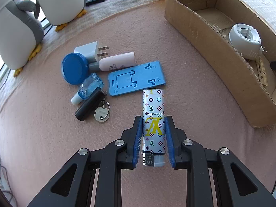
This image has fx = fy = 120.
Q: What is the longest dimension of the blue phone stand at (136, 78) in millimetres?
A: At its longest, the blue phone stand at (136, 78) measures roughly 77 mm.
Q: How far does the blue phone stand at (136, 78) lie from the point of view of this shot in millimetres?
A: The photo places the blue phone stand at (136, 78) at a depth of 162 mm.
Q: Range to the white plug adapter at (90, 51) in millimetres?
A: The z-distance from the camera to the white plug adapter at (90, 51) is 163 mm.
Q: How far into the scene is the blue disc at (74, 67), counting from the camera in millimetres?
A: The blue disc at (74, 67) has a depth from the camera of 150 mm.
